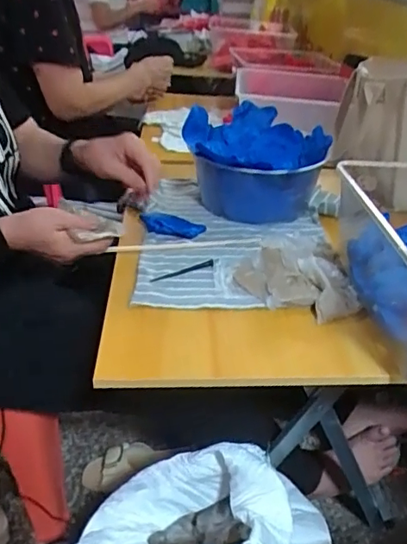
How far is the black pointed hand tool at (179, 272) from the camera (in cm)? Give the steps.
Edge pixels: (150, 282), (213, 261)
Actual size across the view ≈ 8.6 cm
Apparent size = √((213 - 150)² + (282 - 261)²) = 66 px
Focal length ≈ 520 px
Distance from the camera = focal length · actual size / apparent size = 520 · 8.6 / 66 = 67.8 cm
